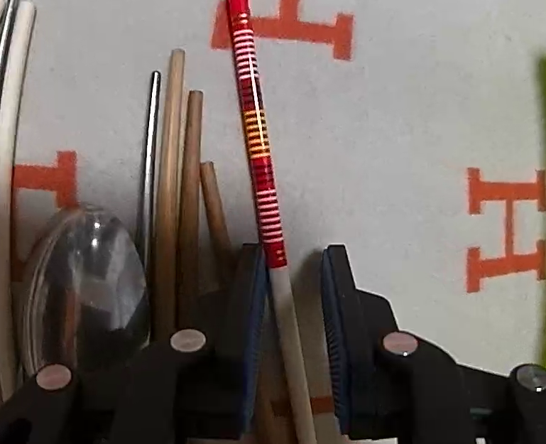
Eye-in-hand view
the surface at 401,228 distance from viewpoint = 14.1 cm
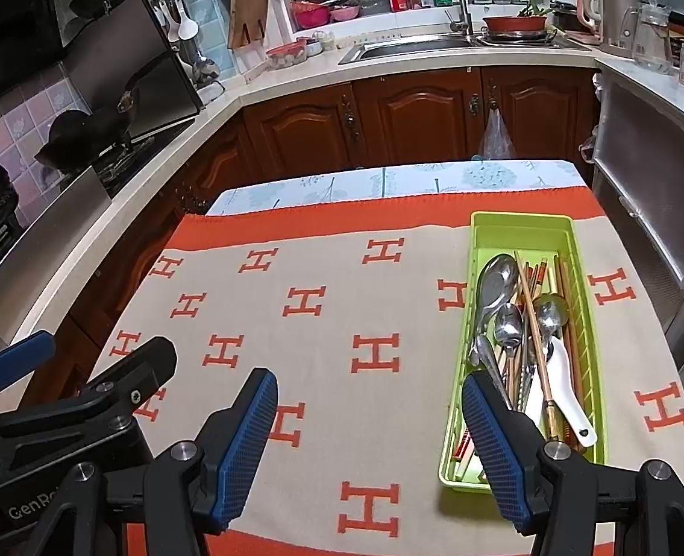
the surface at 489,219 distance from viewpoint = 39.8 cm
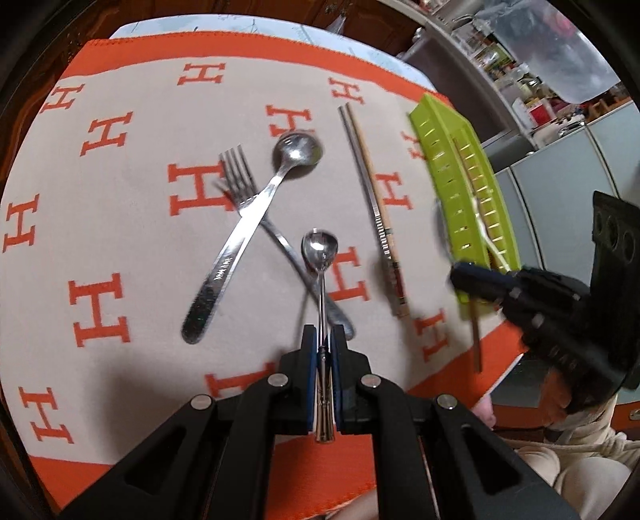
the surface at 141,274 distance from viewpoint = 12.8 cm
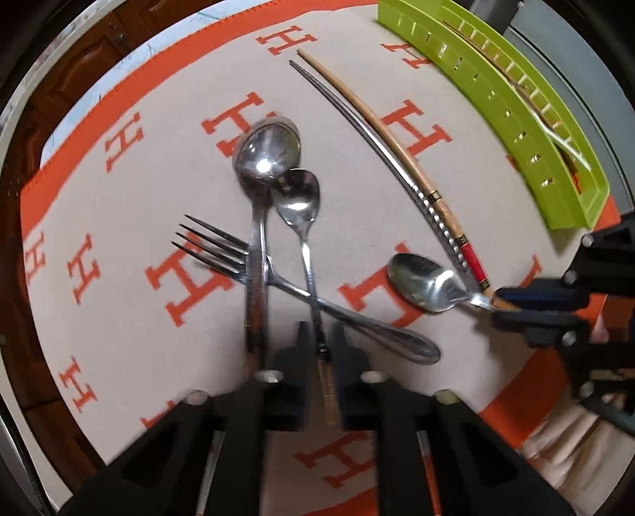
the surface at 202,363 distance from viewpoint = 12.4 cm
